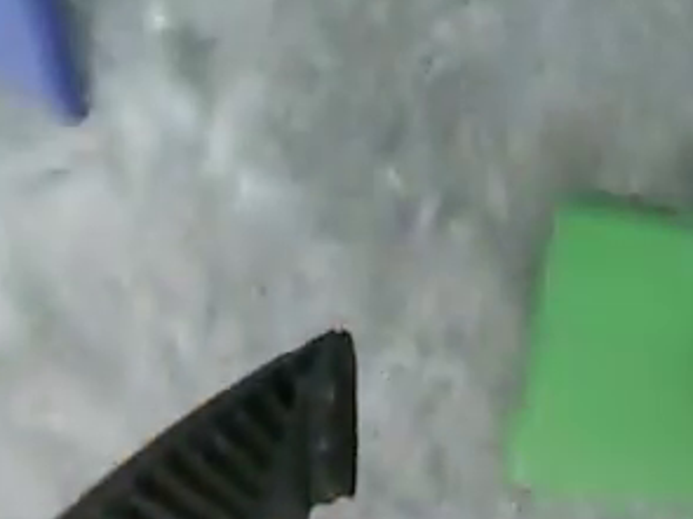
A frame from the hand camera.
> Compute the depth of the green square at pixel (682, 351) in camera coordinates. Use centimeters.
Roughly 12.2 cm from the viewpoint.
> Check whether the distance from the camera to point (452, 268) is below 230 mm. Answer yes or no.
Yes
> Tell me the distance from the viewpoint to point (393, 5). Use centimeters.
12.3 cm from the camera.
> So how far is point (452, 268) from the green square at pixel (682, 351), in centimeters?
Best guess: 3.0 cm.
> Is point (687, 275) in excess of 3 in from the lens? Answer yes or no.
Yes
